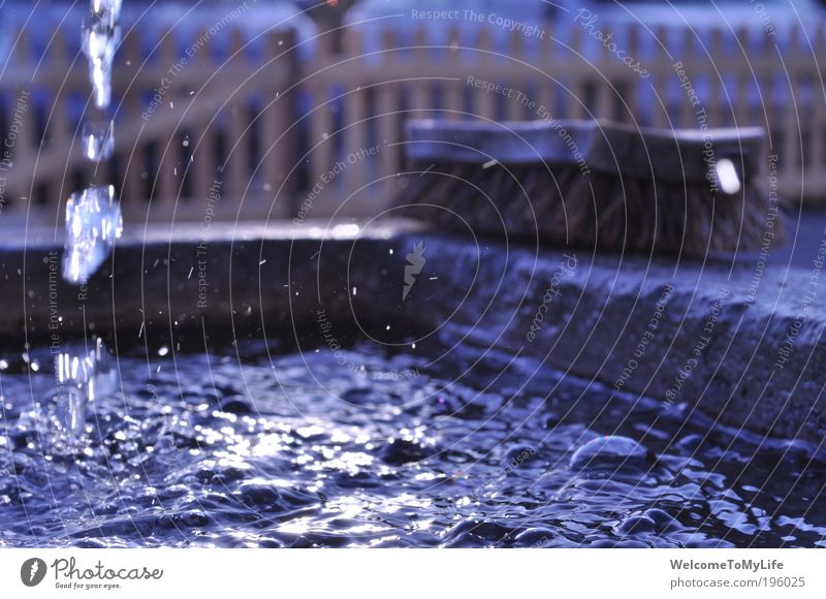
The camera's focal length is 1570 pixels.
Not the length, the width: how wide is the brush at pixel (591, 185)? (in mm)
68 millimeters
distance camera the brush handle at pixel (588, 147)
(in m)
0.87 meters
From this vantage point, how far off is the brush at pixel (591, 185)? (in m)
0.88 meters
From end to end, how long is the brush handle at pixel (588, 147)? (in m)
0.20 meters
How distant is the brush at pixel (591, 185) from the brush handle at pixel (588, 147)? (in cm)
2 centimeters
